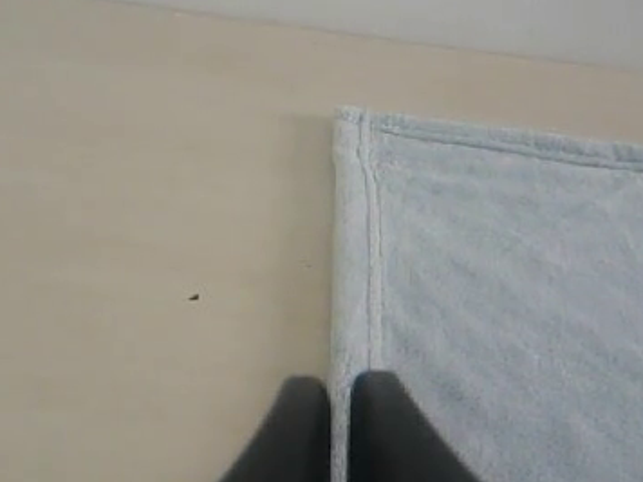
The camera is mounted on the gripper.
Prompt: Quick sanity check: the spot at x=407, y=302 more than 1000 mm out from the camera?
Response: Nope.

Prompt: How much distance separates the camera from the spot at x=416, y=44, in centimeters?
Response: 66.7 cm.

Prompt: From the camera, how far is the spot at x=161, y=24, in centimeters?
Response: 64.5 cm.

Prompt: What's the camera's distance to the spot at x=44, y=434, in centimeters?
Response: 33.3 cm.

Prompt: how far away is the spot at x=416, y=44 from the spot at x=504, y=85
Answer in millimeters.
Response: 82 mm.

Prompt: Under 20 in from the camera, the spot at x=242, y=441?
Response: Yep.

